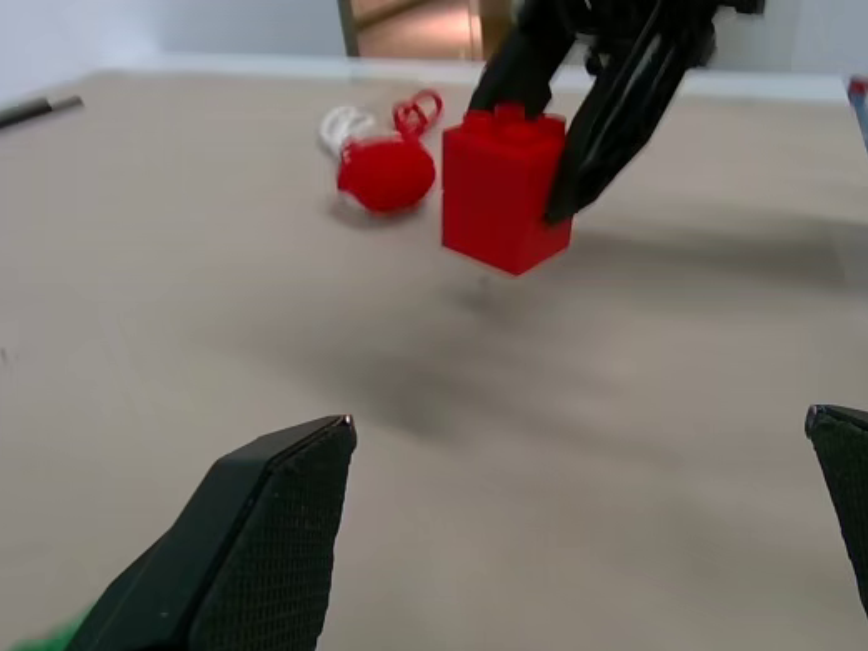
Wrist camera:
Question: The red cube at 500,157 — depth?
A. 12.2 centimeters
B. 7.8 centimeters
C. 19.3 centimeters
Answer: C

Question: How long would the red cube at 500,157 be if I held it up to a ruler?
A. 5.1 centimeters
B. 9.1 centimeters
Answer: A

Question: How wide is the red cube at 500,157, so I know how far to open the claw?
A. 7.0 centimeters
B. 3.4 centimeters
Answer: B

